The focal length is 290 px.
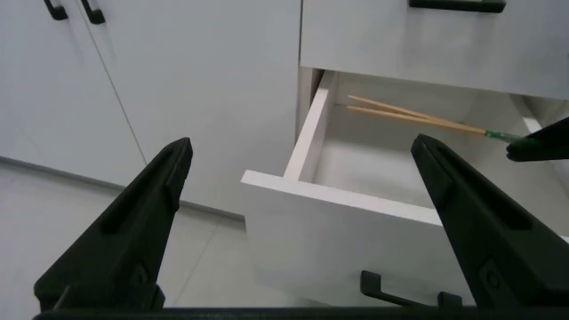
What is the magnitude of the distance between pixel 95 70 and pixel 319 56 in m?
0.444

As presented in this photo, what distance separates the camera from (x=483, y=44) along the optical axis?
371mm

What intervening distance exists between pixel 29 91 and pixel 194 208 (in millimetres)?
478

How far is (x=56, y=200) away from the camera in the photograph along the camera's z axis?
880 mm

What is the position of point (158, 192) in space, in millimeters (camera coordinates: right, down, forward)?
(-42, 9, 95)

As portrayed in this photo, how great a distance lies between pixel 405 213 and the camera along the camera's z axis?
258 millimetres

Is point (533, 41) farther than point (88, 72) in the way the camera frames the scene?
No

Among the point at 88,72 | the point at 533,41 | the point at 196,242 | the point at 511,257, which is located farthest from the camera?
the point at 196,242

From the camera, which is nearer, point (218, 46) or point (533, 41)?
point (533, 41)

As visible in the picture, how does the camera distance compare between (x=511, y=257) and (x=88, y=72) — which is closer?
(x=511, y=257)

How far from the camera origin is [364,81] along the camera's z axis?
0.628 meters

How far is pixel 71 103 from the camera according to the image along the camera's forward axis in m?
0.644

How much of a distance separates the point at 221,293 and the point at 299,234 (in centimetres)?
48.2

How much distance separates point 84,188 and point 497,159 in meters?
1.080

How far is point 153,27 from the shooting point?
47.5cm

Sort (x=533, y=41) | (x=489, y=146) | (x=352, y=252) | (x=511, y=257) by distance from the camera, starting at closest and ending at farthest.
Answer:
(x=511, y=257), (x=352, y=252), (x=533, y=41), (x=489, y=146)

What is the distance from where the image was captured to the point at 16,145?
32.07 inches

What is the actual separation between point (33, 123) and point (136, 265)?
89.3cm

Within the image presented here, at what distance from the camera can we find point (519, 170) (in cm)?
41.8

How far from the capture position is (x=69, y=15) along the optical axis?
0.502m

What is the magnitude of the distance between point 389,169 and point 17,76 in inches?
32.28

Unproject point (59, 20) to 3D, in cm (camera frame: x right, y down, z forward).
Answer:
(-38.9, -25.1, 49.6)

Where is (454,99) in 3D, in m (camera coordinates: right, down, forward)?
(0.356, -0.138, 0.604)
